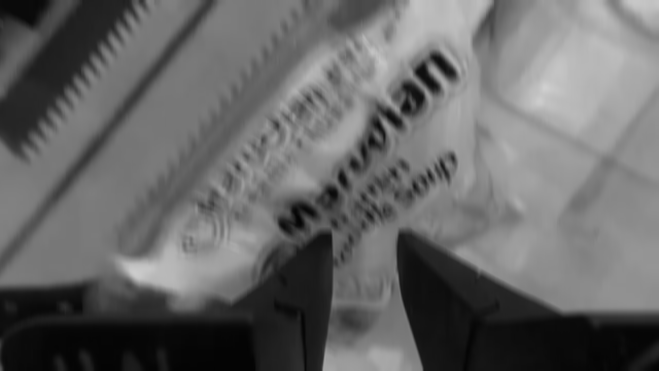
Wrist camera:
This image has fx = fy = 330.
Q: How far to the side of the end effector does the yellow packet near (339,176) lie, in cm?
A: I'd say 0.8 cm to the left.
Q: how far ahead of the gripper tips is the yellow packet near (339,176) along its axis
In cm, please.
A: That'd be 0.7 cm.
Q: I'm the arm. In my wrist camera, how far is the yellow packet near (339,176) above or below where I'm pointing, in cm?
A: Offset is 2.2 cm up.
